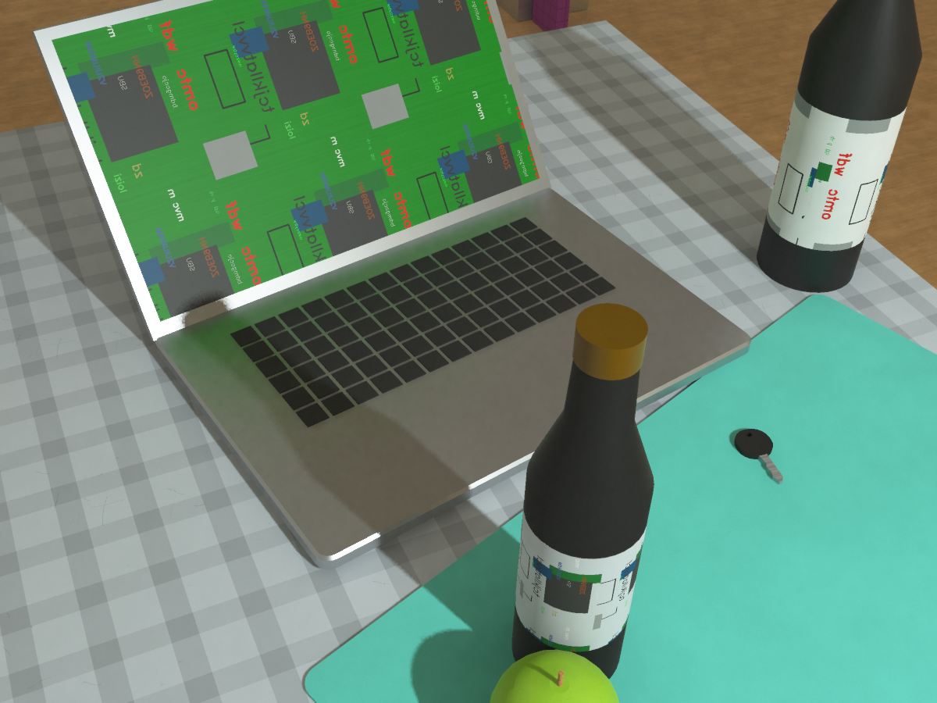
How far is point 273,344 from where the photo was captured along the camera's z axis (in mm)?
781

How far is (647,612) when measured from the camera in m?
0.635

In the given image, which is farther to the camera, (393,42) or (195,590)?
(393,42)

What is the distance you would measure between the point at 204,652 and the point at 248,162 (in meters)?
0.363

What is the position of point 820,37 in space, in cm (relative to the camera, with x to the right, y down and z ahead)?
(24.0, -21.4, 76.1)

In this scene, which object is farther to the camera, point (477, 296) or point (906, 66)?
point (477, 296)

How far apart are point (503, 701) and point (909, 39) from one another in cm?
50.9

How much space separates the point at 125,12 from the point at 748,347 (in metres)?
0.494

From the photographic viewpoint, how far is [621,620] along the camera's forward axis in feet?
1.864

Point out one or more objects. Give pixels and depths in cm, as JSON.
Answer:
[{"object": "key", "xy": [757, 449], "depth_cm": 72.9}, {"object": "laptop", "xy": [353, 246], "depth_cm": 85.5}]

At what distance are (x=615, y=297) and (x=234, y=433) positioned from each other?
0.979 feet

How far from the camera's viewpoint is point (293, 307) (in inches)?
32.02

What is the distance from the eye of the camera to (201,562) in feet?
2.151

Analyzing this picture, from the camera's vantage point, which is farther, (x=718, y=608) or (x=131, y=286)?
(x=131, y=286)

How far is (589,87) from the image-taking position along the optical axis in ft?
3.625

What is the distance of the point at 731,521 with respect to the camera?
687 millimetres

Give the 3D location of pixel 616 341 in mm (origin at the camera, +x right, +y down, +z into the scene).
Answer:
(60, -4, 457)

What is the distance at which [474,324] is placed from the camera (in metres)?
0.804
